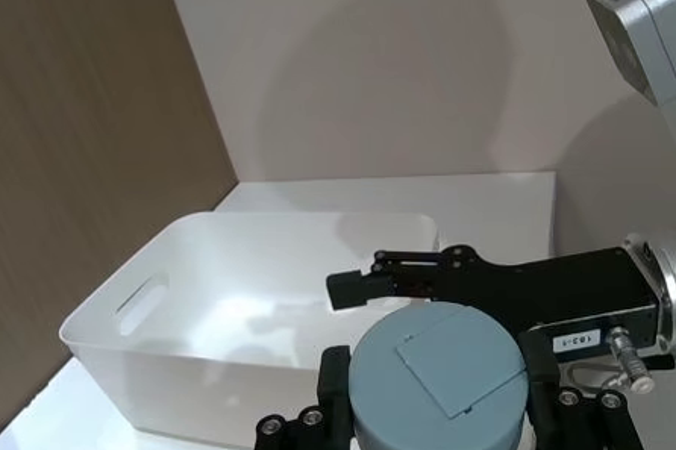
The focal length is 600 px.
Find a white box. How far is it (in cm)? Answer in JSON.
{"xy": [205, 335], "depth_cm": 62.8}
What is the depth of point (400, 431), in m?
0.159
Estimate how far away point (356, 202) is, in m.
0.833
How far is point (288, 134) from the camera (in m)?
0.873
